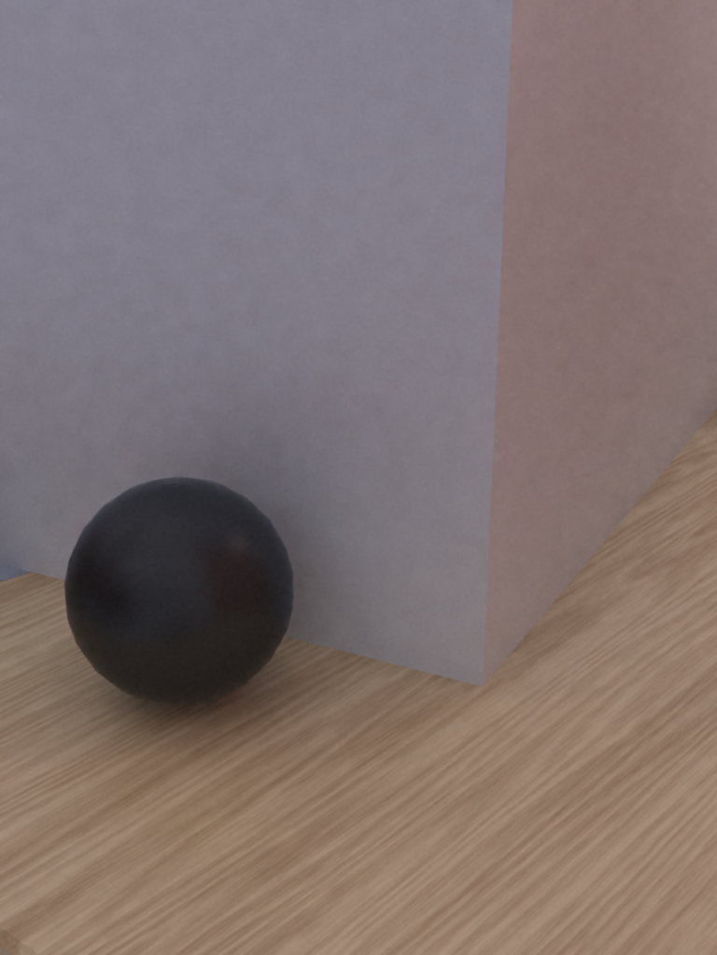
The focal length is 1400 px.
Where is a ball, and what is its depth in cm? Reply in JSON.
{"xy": [178, 591], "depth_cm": 32.2}
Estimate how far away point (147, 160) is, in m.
0.355
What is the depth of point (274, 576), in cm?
33.6
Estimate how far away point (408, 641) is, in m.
0.368
